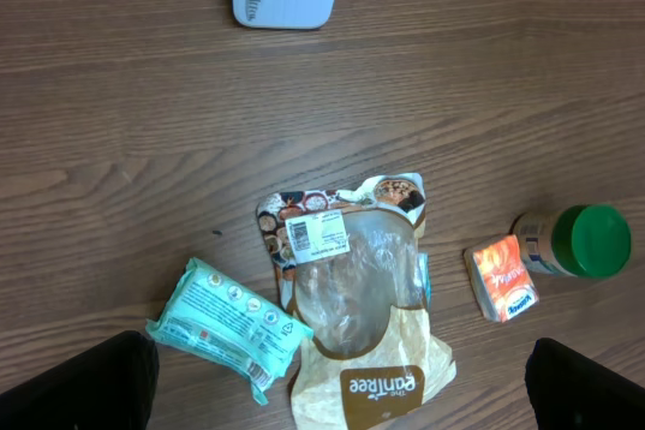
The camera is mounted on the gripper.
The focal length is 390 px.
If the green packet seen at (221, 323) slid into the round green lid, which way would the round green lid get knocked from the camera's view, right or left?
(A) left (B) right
B
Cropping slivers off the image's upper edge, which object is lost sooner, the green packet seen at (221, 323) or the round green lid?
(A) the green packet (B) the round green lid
B
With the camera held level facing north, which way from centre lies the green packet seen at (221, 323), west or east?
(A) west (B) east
A
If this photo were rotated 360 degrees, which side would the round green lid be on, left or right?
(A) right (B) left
A
